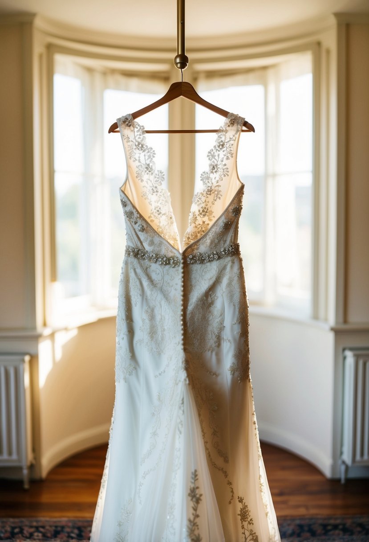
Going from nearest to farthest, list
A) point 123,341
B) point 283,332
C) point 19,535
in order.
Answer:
point 123,341 → point 19,535 → point 283,332

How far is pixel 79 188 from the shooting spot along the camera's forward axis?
11.4ft

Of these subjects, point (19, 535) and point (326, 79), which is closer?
point (19, 535)

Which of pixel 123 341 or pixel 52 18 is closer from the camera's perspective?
pixel 123 341

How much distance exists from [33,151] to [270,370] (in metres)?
2.04

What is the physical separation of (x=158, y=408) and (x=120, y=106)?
2.28 metres

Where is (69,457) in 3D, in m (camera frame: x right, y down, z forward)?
(-0.73, 1.18, 3.39)

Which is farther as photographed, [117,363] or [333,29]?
[333,29]

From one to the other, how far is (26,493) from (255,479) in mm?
1520

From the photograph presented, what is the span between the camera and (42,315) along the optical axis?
10.2ft

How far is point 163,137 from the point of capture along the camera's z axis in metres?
3.63

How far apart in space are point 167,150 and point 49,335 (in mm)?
1459

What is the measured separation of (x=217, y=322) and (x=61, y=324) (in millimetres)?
1502

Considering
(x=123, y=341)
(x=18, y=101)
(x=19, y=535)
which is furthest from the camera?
(x=18, y=101)

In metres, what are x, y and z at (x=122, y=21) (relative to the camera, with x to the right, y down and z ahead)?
(-0.35, -1.41, 3.03)

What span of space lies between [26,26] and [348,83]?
1.79 meters

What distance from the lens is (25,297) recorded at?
3035mm

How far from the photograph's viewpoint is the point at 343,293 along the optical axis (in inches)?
120

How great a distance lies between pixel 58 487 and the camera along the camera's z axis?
2.98 meters

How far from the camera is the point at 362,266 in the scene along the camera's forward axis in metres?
3.06

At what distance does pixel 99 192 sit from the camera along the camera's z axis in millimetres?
3566

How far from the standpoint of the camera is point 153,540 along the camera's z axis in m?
1.85

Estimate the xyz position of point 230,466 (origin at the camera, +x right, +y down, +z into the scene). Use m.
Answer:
(0.17, 0.71, 1.95)
